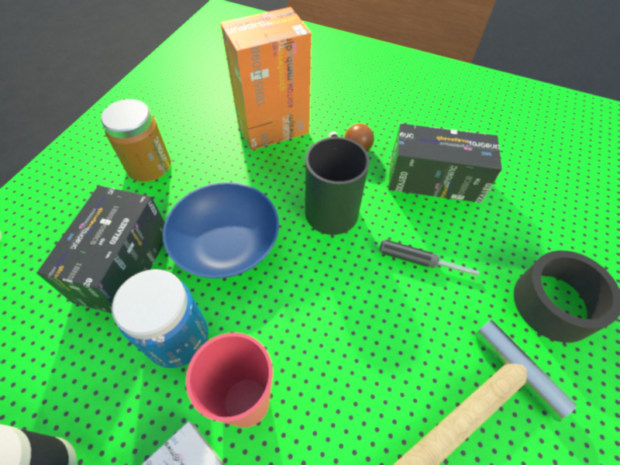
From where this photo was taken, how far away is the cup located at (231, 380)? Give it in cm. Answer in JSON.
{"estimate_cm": 41.1}
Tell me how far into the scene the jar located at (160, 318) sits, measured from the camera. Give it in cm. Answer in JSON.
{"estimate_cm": 35.6}
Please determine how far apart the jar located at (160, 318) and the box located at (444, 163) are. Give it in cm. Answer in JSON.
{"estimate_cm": 38.3}
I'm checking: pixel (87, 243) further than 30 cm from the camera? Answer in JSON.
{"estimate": true}
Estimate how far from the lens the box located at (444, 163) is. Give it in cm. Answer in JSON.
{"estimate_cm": 51.5}
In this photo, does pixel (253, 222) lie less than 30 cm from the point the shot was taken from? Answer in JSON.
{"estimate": false}
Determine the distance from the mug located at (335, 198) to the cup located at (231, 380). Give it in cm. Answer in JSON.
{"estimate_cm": 22.9}
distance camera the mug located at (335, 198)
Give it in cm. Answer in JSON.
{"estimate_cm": 46.7}
